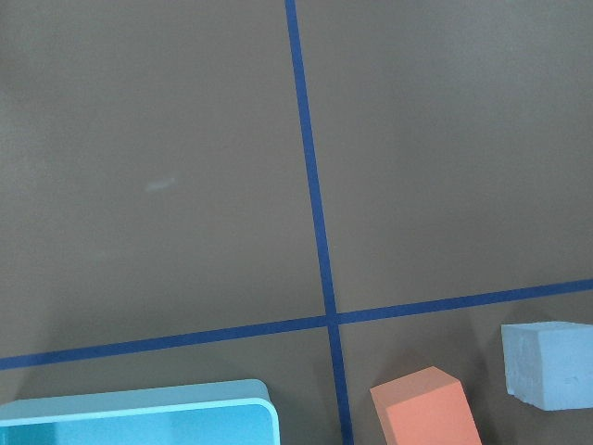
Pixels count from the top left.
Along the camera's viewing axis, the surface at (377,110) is 42.0cm out.
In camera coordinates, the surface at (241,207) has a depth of 40.2cm.
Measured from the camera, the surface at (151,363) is 38.1cm away.
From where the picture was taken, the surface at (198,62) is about 41.6cm away.
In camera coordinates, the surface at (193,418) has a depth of 37.5cm.
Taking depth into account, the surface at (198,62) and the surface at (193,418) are 32.9cm apart.
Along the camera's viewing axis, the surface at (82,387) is 37.5cm out.
